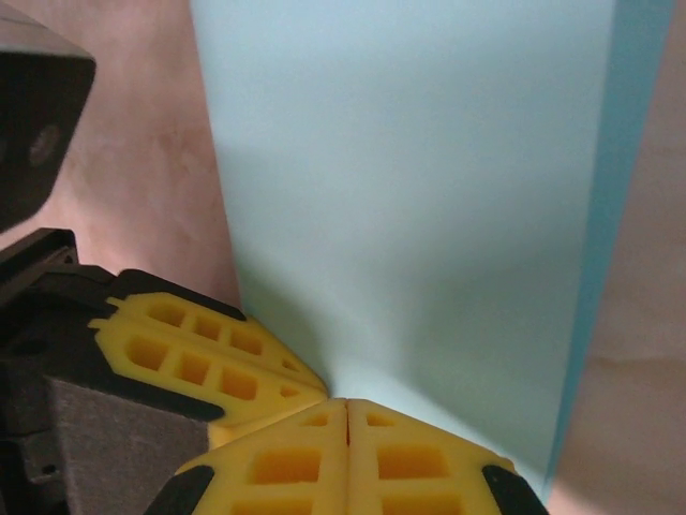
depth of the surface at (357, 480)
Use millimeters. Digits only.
60
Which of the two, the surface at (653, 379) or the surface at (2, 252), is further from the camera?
surface at (2, 252)
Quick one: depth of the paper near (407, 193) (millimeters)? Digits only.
99
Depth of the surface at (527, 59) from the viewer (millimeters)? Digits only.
79
